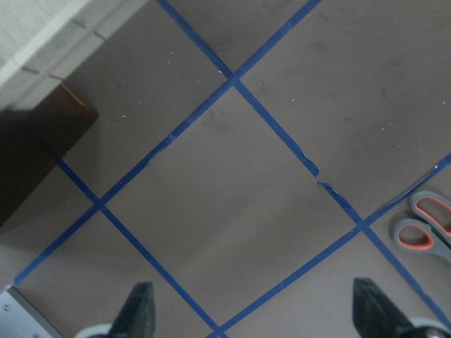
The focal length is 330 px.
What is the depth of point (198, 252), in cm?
43.3
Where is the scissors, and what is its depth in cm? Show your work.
Pixel: (435, 239)
Edges: (419, 253), (435, 193)
Apparent span = √((435 - 419)² + (253 - 193)²) = 62 px
True span ≈ 7.5 cm
Distance from the camera = focal length · true span / apparent span = 330 · 7.5 / 62 = 39.9 cm
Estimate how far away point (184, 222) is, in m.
0.427
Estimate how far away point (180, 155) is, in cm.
41.2
